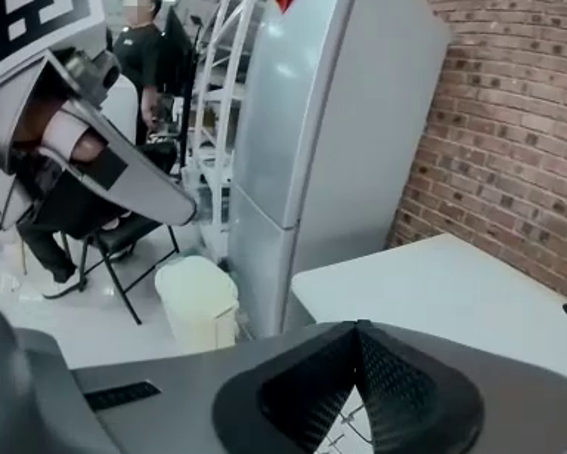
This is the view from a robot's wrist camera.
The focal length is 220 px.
Query: How far into the scene is the spot at (310, 132), counting from the camera? Roughly is fine.
Result: Around 50 centimetres
Query: Quick one: depth of the desk at (504, 306)? Roughly is fine.
Result: Around 29 centimetres
Query: How distant is the desk at (504, 306) from the spot at (371, 209)? Roughly is fine.
Result: Around 54 centimetres
